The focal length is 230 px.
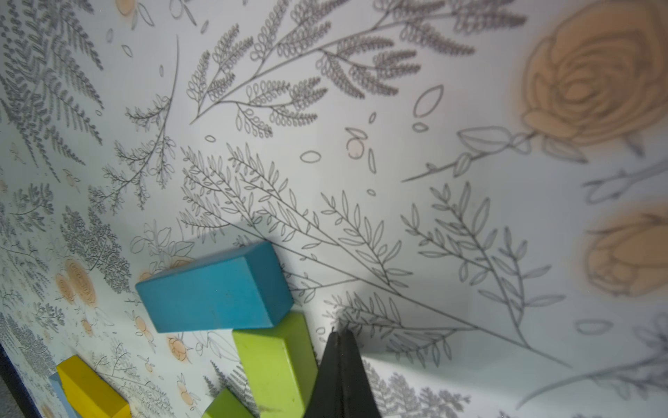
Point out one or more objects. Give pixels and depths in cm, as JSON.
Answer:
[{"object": "teal block", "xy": [216, 289], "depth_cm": 9.7}]

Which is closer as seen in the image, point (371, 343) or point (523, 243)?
point (523, 243)

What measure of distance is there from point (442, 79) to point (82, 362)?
15.42 inches

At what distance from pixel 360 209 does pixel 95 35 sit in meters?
0.14

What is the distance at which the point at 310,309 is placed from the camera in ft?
0.33

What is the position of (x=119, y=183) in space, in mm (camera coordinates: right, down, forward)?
(-124, -15, 133)

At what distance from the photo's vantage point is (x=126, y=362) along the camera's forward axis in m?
0.20

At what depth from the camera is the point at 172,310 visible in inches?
4.54

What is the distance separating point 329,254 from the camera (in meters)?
0.09

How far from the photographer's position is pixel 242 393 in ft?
0.45

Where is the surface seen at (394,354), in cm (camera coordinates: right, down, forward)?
(2.2, 5.1, 8.8)

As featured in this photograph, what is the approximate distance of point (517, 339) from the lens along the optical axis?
0.07 m

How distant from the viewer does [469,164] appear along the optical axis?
0.06 metres

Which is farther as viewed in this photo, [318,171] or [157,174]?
[157,174]

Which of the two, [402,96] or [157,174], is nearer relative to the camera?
[402,96]

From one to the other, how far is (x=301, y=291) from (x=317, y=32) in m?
0.09

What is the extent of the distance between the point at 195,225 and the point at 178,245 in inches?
0.83

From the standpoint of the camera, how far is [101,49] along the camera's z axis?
10.9 cm
